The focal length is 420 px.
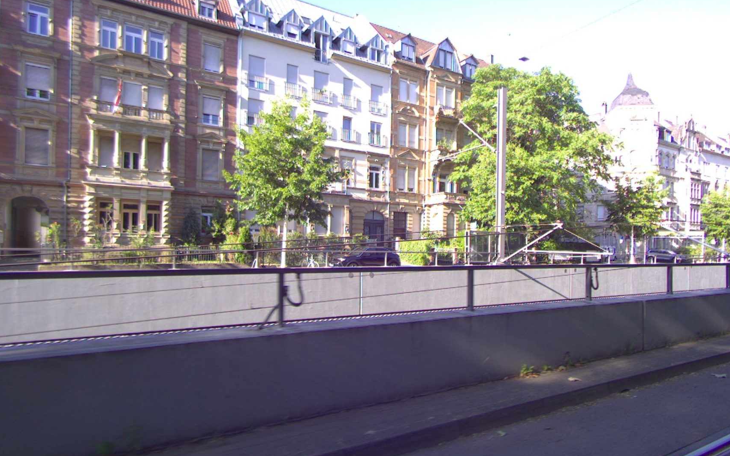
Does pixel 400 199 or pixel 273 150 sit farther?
pixel 400 199

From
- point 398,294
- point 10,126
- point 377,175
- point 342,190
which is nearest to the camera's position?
point 398,294

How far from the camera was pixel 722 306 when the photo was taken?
682cm

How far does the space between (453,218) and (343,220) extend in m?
10.5

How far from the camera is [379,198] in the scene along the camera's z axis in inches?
1370

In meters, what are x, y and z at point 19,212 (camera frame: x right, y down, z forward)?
(-22.06, -0.94, 27.47)

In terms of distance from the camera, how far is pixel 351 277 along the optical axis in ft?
40.6

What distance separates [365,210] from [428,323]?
2138 cm

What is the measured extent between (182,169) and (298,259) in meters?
9.55

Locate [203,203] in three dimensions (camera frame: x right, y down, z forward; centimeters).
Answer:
(-1075, -156, 2840)

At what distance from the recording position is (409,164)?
36.8 metres

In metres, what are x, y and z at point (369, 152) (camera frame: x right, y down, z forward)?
(0.42, -5.91, 34.57)

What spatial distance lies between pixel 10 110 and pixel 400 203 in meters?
25.8

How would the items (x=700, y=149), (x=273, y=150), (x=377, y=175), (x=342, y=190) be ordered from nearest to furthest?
(x=273, y=150) < (x=342, y=190) < (x=377, y=175) < (x=700, y=149)

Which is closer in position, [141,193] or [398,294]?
[398,294]

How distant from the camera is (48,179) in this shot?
2403cm

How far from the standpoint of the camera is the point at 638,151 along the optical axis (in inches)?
2200

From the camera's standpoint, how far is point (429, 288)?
13814mm

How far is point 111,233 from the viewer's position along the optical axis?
24.0 metres

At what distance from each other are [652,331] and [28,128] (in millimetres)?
29813

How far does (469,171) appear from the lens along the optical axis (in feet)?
109

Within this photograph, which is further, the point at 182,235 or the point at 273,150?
the point at 182,235

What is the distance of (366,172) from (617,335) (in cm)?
2985
